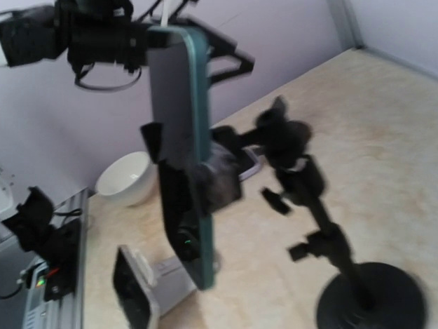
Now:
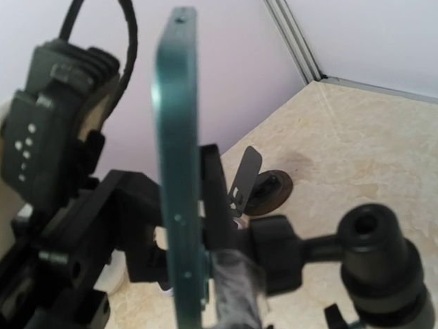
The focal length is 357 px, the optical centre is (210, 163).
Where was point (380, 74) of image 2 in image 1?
[411, 53]
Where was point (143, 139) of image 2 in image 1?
hidden
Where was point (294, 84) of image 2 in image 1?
[332, 49]
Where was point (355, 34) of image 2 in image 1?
[394, 13]
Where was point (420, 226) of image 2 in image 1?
[410, 187]
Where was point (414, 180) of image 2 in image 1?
[415, 149]
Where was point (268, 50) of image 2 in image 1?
[313, 13]
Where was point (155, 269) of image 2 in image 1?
moved
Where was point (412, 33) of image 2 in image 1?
out of view
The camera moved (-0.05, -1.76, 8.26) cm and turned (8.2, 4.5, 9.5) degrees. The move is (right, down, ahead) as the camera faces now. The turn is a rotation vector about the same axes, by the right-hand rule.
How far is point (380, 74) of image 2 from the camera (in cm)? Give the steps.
Same point in image 1: (411, 53)
Lens distortion: too large to triangulate
Depth: about 61.5 cm
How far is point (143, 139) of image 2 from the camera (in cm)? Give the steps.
Same point in image 1: hidden, so can't triangulate
Depth: about 70.3 cm
